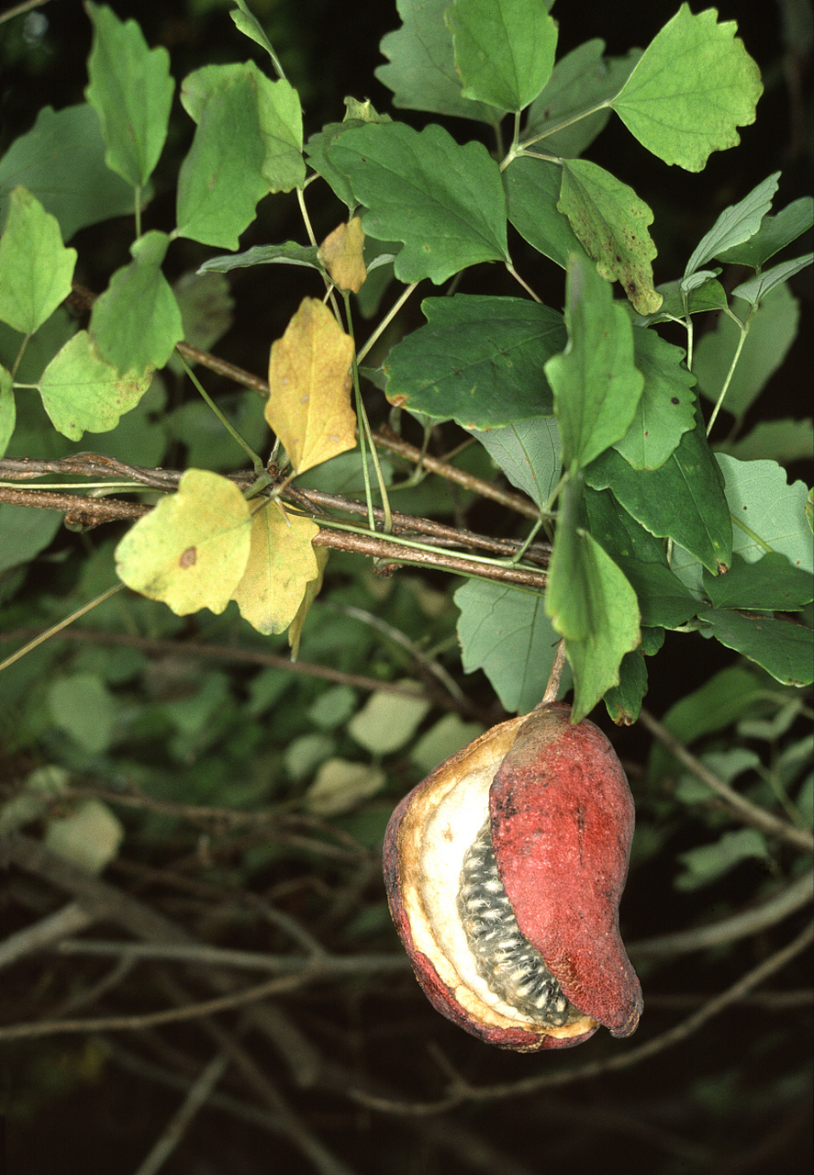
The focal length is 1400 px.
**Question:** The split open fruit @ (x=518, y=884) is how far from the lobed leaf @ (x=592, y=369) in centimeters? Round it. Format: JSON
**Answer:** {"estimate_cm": 12}

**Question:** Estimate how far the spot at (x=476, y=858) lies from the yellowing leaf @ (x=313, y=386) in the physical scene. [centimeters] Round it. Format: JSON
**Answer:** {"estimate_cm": 13}

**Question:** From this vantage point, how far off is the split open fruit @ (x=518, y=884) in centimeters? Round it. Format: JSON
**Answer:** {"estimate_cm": 33}

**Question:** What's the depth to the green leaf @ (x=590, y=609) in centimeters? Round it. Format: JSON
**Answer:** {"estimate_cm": 32}

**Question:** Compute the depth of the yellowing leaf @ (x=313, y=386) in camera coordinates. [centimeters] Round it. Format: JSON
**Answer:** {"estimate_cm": 34}

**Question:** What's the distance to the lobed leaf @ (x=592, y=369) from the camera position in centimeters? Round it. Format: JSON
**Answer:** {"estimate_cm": 31}

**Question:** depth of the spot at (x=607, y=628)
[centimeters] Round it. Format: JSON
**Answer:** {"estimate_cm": 32}

